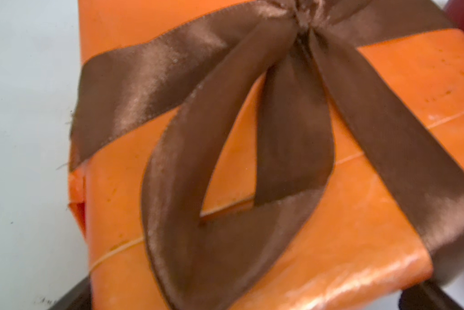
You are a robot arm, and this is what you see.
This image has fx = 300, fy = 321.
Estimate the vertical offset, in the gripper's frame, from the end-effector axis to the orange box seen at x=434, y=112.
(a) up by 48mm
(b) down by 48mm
a
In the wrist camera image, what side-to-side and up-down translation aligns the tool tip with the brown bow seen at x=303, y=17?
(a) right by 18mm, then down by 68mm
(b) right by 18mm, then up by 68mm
b
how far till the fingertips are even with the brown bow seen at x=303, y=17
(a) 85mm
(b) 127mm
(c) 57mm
c
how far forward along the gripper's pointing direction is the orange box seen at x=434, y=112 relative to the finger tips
22mm
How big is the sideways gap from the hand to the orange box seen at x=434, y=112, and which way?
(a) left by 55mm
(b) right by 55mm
b
